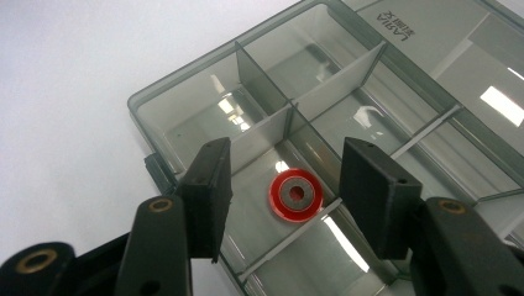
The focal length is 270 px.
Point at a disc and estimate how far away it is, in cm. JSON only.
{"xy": [295, 188], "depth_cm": 14.8}
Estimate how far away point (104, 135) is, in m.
0.166
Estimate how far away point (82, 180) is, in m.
0.156
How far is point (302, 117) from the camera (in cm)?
12.5
